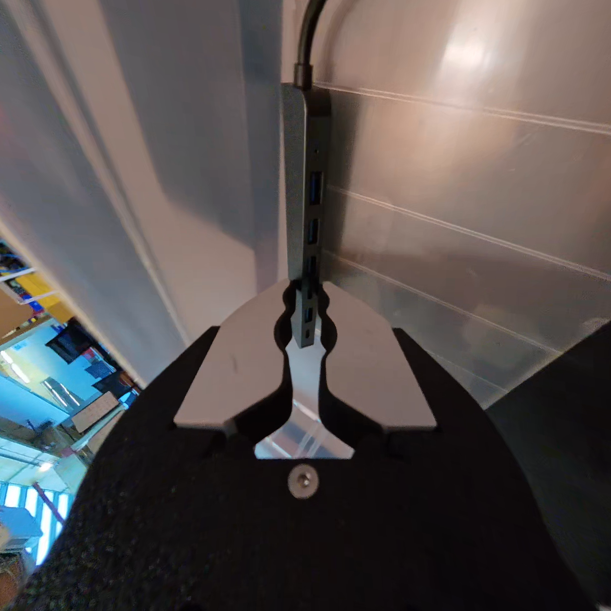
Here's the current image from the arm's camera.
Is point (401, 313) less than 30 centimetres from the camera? yes
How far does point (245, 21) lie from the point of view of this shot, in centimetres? 9.7 centimetres.
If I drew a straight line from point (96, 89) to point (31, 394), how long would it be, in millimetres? Roughly 7167 millimetres.
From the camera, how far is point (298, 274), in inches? That's 5.1 inches.
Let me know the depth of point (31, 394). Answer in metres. The camera is 4.887 metres from point (31, 394).
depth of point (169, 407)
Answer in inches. Its depth is about 2.6 inches.
